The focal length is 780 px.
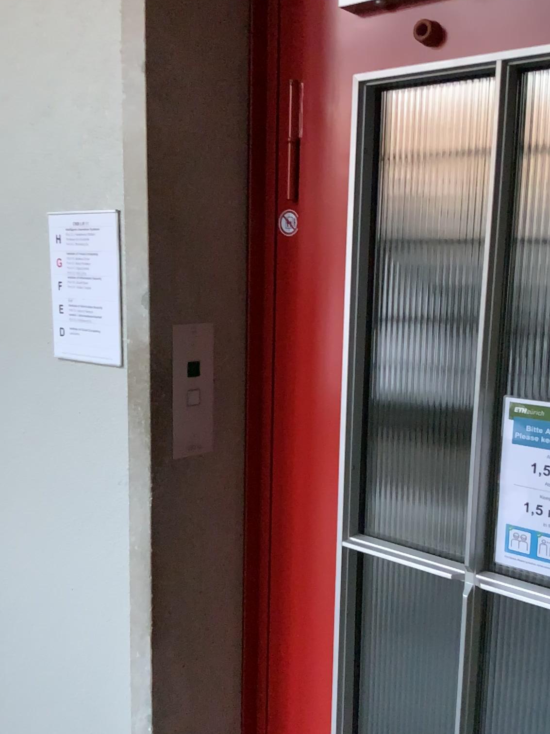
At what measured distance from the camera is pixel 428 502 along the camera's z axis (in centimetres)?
252

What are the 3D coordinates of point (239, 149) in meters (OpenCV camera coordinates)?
(-0.07, -0.42, 1.52)

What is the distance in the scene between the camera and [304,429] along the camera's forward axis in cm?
154

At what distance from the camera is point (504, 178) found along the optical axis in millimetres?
1271

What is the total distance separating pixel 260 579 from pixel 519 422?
2.23 feet

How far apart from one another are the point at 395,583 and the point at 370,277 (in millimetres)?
1076

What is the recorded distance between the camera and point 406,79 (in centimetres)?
135

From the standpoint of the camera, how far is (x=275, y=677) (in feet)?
5.58

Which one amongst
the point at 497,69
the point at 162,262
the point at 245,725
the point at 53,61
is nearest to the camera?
the point at 497,69

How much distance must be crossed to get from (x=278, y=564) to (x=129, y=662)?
1.19 ft

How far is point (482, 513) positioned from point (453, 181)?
124cm

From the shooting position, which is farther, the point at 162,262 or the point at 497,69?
the point at 162,262

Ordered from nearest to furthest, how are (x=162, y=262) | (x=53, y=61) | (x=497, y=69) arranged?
(x=497, y=69)
(x=162, y=262)
(x=53, y=61)

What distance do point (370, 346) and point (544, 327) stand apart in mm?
1841

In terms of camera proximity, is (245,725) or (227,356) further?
(245,725)

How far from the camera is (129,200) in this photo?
1.43 m

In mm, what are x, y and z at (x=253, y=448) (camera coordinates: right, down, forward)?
(-45, 171, 1632)

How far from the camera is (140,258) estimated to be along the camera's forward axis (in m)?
1.41

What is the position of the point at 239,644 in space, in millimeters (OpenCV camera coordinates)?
(-79, 603, 1677)

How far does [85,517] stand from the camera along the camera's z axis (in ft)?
5.38

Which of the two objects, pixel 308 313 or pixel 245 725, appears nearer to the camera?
pixel 308 313

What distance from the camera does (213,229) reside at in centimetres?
149

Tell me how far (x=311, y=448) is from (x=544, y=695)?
2.99 meters
